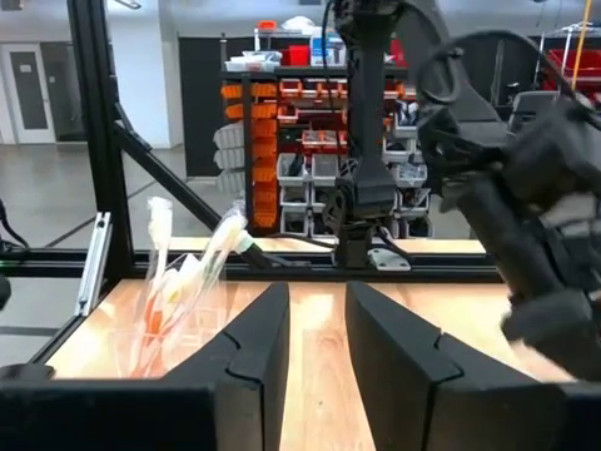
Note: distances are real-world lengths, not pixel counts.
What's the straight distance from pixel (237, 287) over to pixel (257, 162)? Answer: Straight line: 205.2 cm.
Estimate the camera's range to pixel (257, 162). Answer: Looks like 258.0 cm.
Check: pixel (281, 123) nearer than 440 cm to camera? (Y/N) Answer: Y
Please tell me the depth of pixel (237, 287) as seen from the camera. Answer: Around 59.8 cm.
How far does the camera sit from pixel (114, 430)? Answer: I'd say 3.4 cm.
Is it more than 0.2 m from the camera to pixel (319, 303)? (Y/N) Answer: Y
